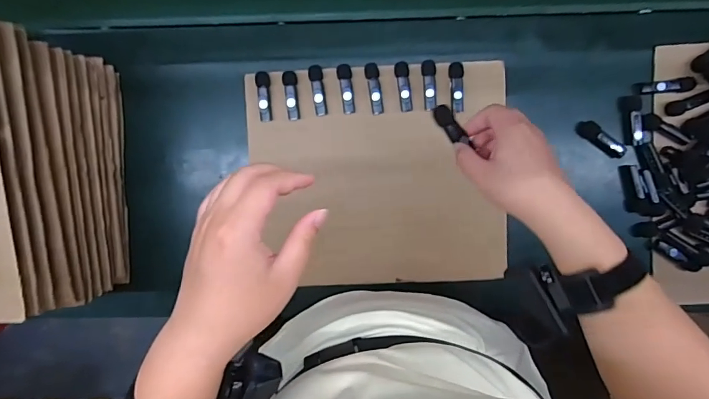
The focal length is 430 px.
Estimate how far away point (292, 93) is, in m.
0.580
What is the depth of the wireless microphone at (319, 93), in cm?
58.3
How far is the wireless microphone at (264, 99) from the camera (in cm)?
58.7
